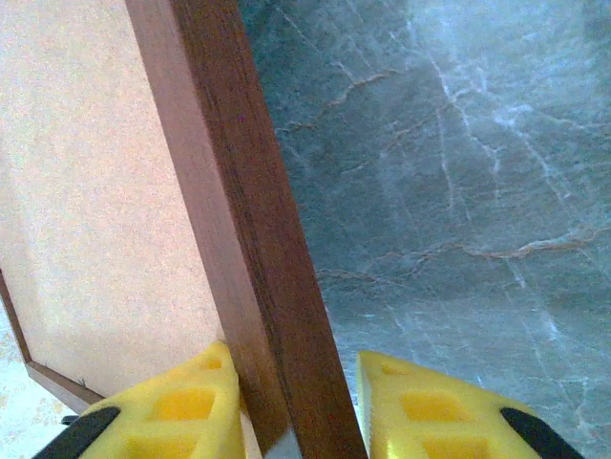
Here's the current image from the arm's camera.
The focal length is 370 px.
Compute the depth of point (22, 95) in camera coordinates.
17.8 centimeters

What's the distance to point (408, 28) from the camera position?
8.9 centimeters

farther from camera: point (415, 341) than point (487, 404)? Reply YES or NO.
YES

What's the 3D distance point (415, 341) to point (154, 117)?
10.7 centimeters

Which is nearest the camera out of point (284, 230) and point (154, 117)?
point (284, 230)

